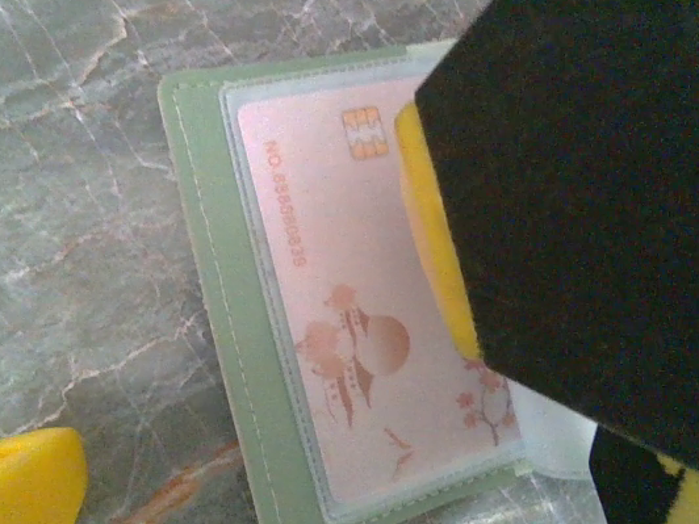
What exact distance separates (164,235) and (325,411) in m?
0.051

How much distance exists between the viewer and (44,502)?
0.082 meters

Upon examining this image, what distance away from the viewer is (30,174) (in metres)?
0.107

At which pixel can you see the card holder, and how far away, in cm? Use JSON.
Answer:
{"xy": [218, 327], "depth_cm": 10.6}

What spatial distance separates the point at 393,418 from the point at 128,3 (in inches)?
4.32

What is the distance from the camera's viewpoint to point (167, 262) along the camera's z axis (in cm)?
11.2

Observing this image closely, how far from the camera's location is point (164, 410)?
11.0cm

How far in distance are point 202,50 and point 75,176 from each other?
0.132 ft

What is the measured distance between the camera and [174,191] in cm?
11.3

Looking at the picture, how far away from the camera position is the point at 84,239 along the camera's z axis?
0.357 ft

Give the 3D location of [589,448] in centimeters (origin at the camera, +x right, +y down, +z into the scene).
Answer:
(4.9, 3.8, 10.7)

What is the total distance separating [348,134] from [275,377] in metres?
0.055

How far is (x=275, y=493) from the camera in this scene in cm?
10.7

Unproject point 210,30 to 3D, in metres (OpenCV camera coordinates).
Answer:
(-0.032, -0.054, 0.117)

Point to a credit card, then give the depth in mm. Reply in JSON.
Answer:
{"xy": [337, 300], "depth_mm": 110}

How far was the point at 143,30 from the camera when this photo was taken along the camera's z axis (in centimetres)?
11.4
